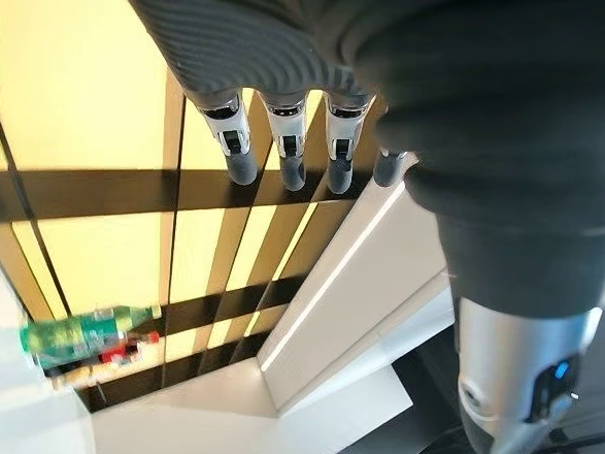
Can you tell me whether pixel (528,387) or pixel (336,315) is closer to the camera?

pixel (528,387)

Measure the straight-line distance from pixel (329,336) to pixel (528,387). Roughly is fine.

approximately 114 centimeters

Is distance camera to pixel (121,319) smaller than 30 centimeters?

no

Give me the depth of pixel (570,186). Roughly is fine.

approximately 5 centimeters

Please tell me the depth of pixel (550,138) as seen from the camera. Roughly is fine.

approximately 4 centimeters

